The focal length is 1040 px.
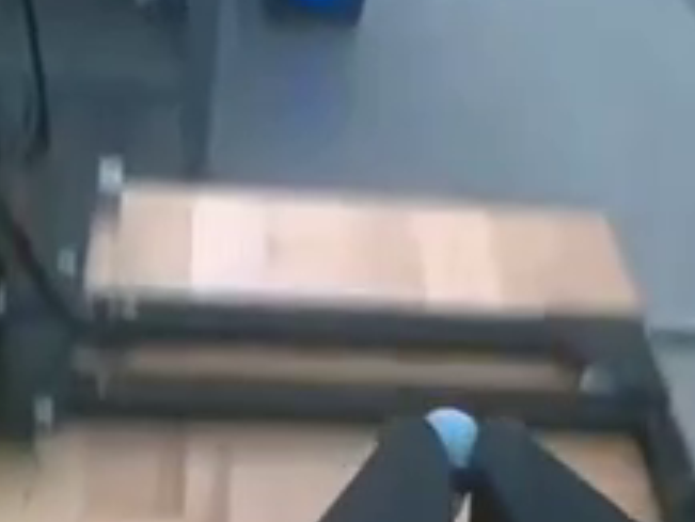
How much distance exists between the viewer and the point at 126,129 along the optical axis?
6.751 ft

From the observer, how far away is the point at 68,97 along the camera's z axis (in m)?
2.017

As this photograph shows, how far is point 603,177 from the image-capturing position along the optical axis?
7.654ft

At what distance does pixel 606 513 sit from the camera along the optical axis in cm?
8.3

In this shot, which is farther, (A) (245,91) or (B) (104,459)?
(A) (245,91)

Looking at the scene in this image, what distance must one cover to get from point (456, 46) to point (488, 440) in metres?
2.640

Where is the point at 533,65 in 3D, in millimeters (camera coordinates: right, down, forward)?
(469, -490, 2661)

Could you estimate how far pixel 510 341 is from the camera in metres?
0.586

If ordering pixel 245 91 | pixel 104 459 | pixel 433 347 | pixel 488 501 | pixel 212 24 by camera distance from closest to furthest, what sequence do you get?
pixel 488 501 → pixel 104 459 → pixel 433 347 → pixel 212 24 → pixel 245 91

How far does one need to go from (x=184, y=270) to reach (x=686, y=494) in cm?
30.6

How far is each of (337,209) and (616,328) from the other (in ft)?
0.637

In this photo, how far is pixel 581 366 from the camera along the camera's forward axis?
1.899 ft

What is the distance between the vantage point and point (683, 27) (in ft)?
9.723

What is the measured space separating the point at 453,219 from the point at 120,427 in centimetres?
27.5

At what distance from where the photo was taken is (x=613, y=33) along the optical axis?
9.404 ft

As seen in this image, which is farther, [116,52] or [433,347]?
[116,52]

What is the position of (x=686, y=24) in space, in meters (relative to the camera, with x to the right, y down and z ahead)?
(0.961, -0.668, 2.984)

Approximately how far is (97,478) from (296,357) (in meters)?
0.127

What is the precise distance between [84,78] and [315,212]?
4.778 feet

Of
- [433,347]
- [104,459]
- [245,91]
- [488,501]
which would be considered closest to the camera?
[488,501]

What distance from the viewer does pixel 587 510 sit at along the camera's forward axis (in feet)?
0.272

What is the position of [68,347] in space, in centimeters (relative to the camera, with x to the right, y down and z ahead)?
(-14.2, 4.4, 52.7)

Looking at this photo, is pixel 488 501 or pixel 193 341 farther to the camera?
pixel 193 341
